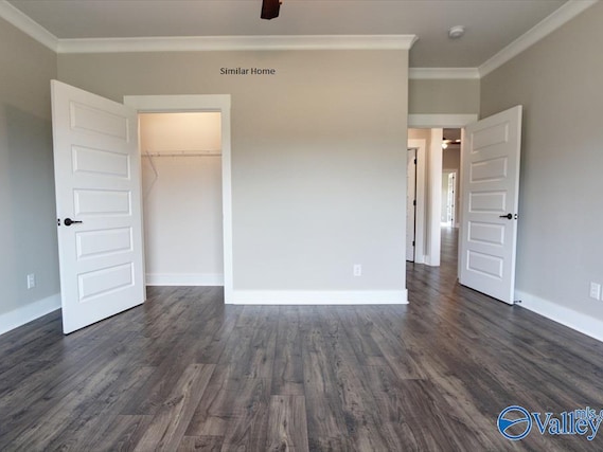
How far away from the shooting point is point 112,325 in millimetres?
2565

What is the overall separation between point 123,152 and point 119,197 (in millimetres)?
452

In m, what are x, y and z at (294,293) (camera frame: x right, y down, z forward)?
(-0.09, 0.73, 3.20)

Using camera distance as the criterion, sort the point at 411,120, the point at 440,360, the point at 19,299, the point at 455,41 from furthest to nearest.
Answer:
1. the point at 411,120
2. the point at 455,41
3. the point at 19,299
4. the point at 440,360

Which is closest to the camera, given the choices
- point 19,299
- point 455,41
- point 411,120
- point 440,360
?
point 440,360

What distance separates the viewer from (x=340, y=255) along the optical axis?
3220 millimetres

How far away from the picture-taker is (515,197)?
10.3 feet

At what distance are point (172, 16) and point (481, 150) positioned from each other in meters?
3.56

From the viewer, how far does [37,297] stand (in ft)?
8.84

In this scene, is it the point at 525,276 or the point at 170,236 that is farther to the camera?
the point at 170,236

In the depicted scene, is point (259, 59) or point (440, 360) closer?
point (440, 360)

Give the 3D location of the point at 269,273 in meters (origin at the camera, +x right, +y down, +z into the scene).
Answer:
(-0.35, 0.52, 3.20)

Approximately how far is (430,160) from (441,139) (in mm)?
402

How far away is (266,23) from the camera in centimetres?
275

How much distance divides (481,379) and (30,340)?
328 centimetres

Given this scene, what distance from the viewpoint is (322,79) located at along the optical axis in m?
3.10

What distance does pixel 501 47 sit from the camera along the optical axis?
331 centimetres

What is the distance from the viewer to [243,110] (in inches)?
121

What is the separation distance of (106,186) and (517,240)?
422cm

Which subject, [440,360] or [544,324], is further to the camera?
[544,324]

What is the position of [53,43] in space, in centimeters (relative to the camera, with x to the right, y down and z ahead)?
(-252, -185, 289)

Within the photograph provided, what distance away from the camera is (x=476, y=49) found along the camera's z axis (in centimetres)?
334

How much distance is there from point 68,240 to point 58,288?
38.0 inches
